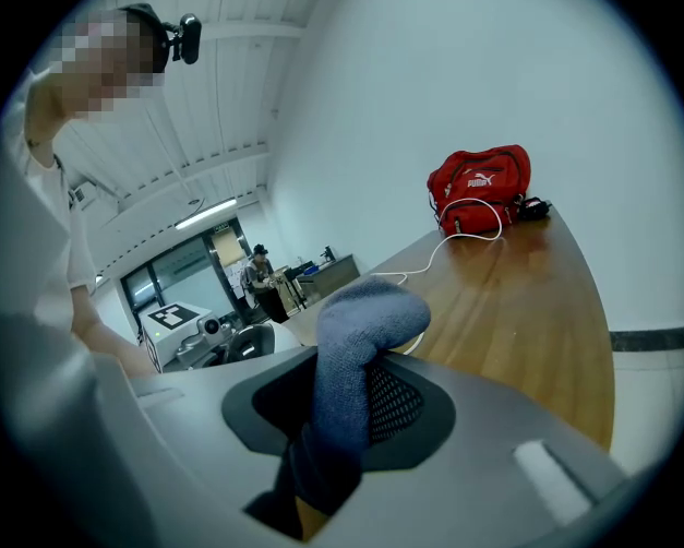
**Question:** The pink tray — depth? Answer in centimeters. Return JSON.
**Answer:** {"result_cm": null}

